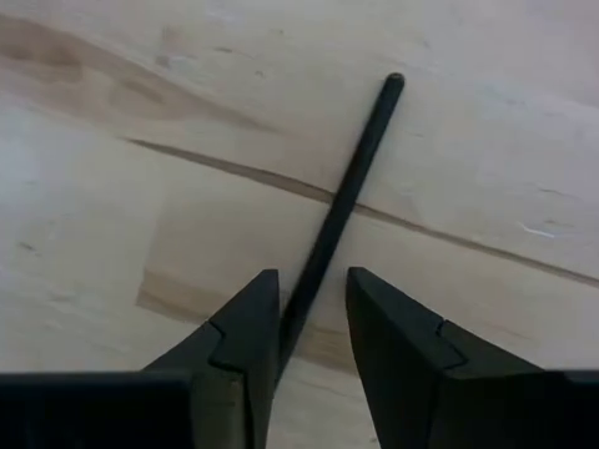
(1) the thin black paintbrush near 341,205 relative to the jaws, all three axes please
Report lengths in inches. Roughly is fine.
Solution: Measured from the fingertips in the gripper frame, the thin black paintbrush near 341,205 lies 0 inches to the right, 1 inch up and 0 inches forward.
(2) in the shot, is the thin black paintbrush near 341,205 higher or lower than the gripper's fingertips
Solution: The thin black paintbrush near 341,205 is higher in the shot.
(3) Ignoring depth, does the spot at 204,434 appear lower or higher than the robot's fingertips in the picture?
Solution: The spot at 204,434 is lower in the picture.
